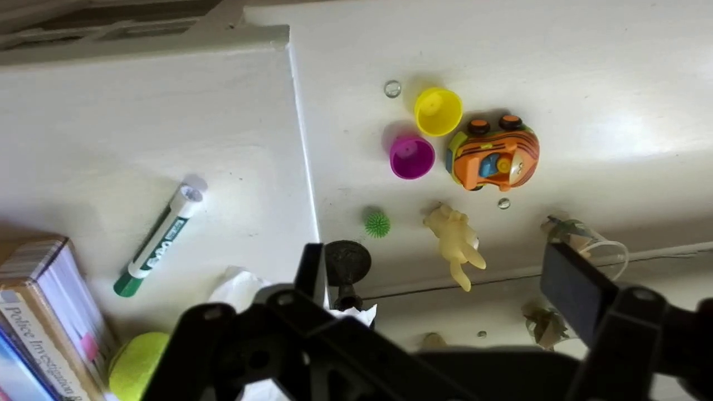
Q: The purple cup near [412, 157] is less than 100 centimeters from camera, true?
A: Yes
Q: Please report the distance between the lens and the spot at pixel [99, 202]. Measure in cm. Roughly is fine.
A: 32 centimeters
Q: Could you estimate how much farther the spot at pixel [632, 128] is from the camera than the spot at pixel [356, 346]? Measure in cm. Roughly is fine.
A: 50 centimeters
